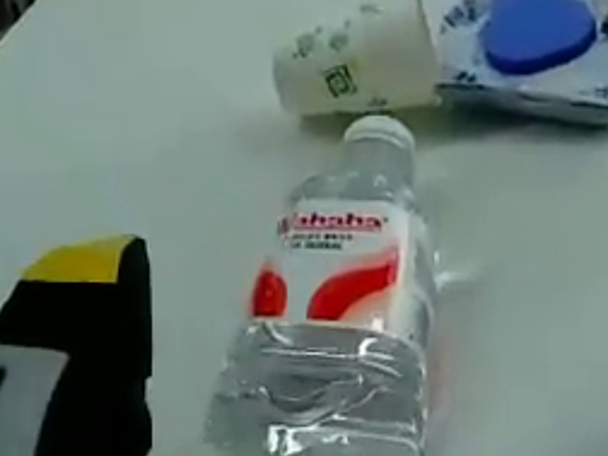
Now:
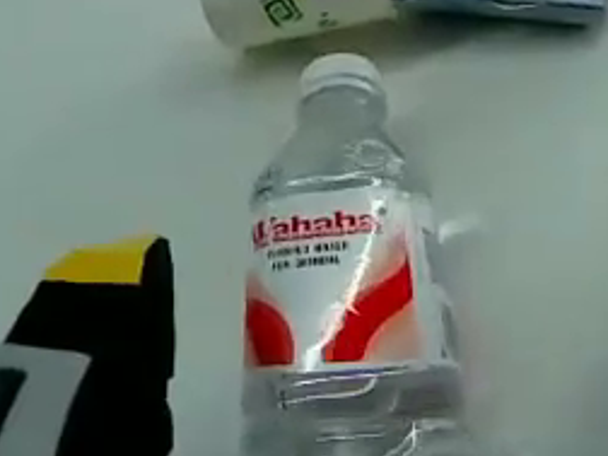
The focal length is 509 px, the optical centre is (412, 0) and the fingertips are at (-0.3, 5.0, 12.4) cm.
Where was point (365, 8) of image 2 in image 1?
[413, 94]
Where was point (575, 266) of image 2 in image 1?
[564, 322]
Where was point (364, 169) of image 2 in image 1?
[381, 193]
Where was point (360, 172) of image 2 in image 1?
[377, 194]
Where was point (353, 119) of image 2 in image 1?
[383, 163]
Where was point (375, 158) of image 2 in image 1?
[392, 187]
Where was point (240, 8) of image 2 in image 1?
[304, 76]
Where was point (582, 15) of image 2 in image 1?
[603, 116]
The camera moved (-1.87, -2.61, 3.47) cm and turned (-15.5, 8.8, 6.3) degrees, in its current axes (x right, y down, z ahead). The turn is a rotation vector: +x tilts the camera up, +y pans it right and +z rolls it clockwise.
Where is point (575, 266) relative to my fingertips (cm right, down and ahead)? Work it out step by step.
Same point in image 1: (564, 322)
Lens distortion: too large to triangulate
Estimated depth: about 15.5 cm
Right of the camera: about 5.8 cm
Down from the camera: about 9.4 cm
Offset = (right, down, depth) - fingertips = (5.8, 9.4, 15.5) - (-0.3, 5.0, 12.4) = (6.1, 4.4, 3.1) cm
Would closing now pinch that exact spot? no
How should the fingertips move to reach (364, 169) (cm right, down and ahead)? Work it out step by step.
Same point in image 1: (381, 193)
Lens distortion: small
Corrected for the turn = (381, 193) rotated by (15.5, -8.8, -6.3) degrees = (319, 55)
Parallax in y = 55 - 169 = -114 px
Pixels from centre = 55 - 0 = 55 px
Depth = (focal length * move down - pixels from centre * move ahead) / parallax = (509 * (-2.61) - 55 * 3.47) / (-114) = (-1328.49 - 190.85) / (-114) = -1519.34 / (-114) = 13.3 cm
Right of the camera: about -1.3 cm
Down from the camera: about 4.6 cm
Offset = (right, down, depth) - fingertips = (-1.3, 4.6, 13.3) - (-0.3, 5.0, 12.4) = (-1.0, -0.4, 0.9) cm
Would closing now pinch that exact spot? maybe
